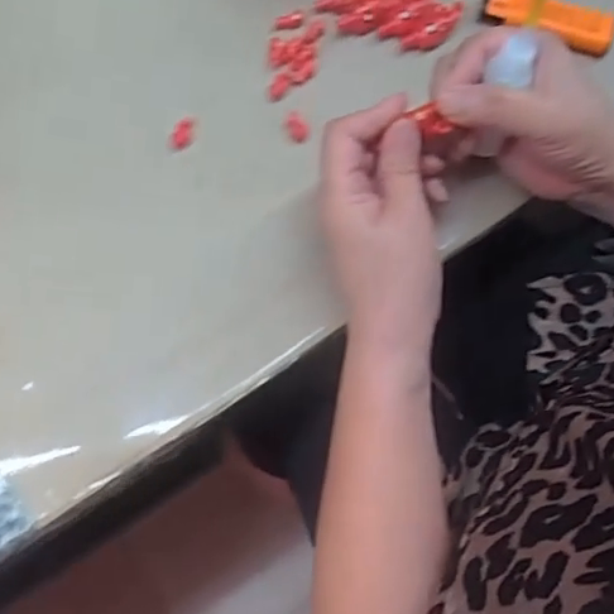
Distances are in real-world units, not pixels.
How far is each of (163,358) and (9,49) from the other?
0.23 metres

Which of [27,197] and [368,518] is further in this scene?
[27,197]

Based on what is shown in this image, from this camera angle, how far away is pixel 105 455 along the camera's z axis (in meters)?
0.39

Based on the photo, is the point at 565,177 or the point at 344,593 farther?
the point at 565,177

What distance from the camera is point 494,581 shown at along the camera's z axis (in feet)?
0.93

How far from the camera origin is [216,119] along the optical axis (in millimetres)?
437

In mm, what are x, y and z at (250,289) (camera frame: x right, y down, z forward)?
(-31, -9, 416)

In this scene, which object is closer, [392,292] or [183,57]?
[392,292]

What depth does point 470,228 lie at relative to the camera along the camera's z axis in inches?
17.12

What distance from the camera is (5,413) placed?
1.252ft

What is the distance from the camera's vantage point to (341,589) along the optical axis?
350 millimetres

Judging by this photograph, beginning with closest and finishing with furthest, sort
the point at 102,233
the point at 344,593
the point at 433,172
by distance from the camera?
the point at 344,593, the point at 433,172, the point at 102,233

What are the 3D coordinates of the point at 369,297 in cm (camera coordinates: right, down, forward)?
(3.0, -0.5, 35.9)

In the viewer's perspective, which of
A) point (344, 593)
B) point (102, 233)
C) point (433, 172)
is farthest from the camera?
point (102, 233)

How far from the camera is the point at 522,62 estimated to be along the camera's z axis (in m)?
0.36

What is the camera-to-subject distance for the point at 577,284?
537 millimetres

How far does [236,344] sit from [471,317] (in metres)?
0.21

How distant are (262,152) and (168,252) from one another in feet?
0.26

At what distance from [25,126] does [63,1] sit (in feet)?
0.28

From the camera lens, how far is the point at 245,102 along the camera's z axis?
445 millimetres

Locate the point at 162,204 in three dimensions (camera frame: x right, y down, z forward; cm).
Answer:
(-8.4, -5.9, 43.2)

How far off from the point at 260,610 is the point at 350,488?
71.3cm

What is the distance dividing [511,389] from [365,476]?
17.3cm
